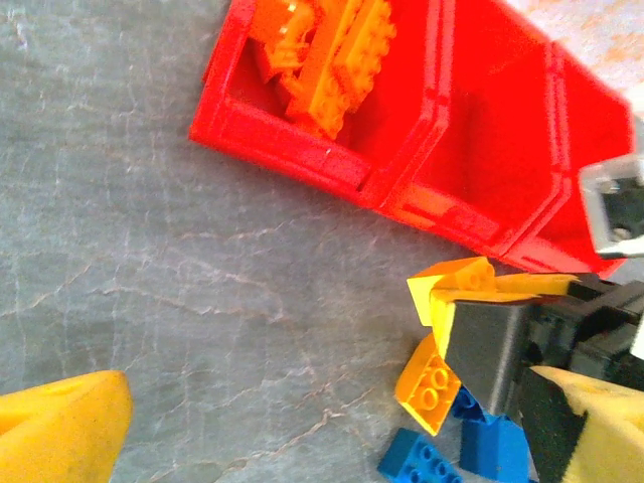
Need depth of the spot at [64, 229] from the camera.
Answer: About 194 mm.
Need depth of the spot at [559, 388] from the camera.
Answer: About 77 mm.
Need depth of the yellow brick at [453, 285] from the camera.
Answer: About 236 mm.
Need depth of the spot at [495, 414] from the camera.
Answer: About 189 mm.
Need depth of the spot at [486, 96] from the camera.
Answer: About 356 mm.
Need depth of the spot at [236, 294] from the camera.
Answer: About 229 mm.
